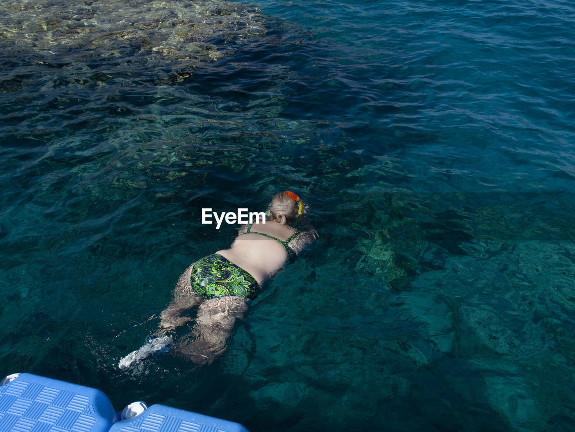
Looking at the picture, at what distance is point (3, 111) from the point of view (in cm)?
861

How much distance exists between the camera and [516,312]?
4.75 metres

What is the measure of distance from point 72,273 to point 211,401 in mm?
2517

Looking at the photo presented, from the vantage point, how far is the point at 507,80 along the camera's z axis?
10522 millimetres

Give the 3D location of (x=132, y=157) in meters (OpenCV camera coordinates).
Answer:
(-2.79, -1.04, 7.33)

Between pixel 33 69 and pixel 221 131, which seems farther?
pixel 33 69

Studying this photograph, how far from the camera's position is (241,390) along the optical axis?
3.89m

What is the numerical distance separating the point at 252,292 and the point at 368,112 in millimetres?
6264

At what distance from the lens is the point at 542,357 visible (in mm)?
4252

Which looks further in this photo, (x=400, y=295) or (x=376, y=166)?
(x=376, y=166)

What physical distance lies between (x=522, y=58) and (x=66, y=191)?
1196 cm

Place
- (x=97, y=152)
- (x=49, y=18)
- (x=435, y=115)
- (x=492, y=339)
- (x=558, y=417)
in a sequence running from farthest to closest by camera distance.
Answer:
(x=49, y=18)
(x=435, y=115)
(x=97, y=152)
(x=492, y=339)
(x=558, y=417)

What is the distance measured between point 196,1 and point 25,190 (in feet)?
44.9

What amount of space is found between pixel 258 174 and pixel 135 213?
86.5 inches

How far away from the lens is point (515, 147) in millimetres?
8199

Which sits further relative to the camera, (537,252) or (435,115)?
(435,115)

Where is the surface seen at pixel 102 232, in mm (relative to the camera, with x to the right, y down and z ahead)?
(-2579, 230, 5699)

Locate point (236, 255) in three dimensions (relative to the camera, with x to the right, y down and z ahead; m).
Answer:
(-0.61, 0.46, 4.83)

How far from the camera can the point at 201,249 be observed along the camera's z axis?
553 centimetres

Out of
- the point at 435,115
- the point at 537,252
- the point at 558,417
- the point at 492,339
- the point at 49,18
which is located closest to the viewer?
the point at 558,417

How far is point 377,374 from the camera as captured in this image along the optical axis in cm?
406

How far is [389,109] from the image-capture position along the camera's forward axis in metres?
9.62

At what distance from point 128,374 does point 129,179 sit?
3.78 metres
